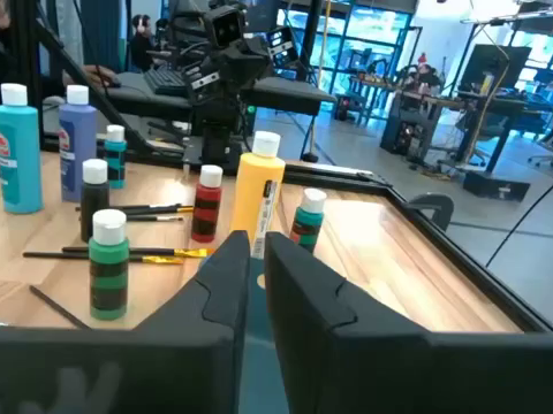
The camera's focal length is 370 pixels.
Question: In this photo, which edge of the small teal bottle at (310,212) faces toward the small paint bottle at (107,243): left or right? Answer in JSON.
Answer: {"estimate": "left"}

Question: If someone meant to list the small teal bottle at (310,212) and the tall teal bottle at (15,115) from left to right but mistakenly went right to left, which would they name first, the small teal bottle at (310,212) or the tall teal bottle at (15,115)? Answer in JSON.
Answer: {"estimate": "the small teal bottle"}

Question: Putting the tall teal bottle at (15,115) into the spot the white cap at (110,219) currently occupies means moving it which way in the image, right or left? Answer in JSON.
Answer: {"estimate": "right"}

Question: Would someone who claims the small paint bottle at (107,243) lies right of the image centre be mistaken? Answer in JSON.
Answer: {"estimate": "yes"}

Question: If a scanner read this picture from top to bottom, which of the small teal bottle at (310,212) or the tall teal bottle at (15,115) would get scanned last? Answer in JSON.
Answer: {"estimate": "the small teal bottle"}

